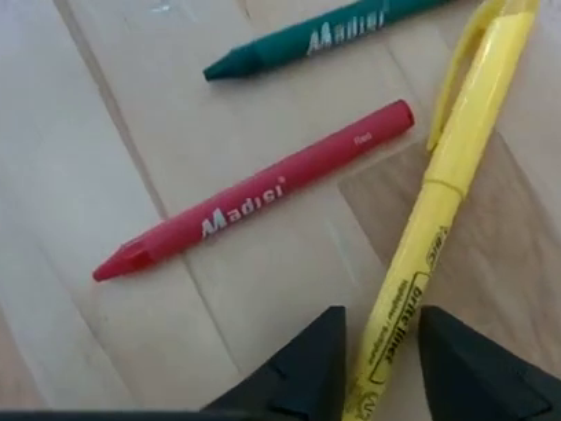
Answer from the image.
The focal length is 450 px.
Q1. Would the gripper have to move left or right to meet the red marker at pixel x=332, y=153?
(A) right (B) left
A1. B

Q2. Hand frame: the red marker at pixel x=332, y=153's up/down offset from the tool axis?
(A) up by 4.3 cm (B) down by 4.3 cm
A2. A

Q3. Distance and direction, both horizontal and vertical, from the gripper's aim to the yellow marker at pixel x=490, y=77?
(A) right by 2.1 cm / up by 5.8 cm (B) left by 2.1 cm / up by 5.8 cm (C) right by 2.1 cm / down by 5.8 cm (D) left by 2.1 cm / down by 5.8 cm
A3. A

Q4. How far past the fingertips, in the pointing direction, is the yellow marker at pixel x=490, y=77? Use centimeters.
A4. 0.7 cm

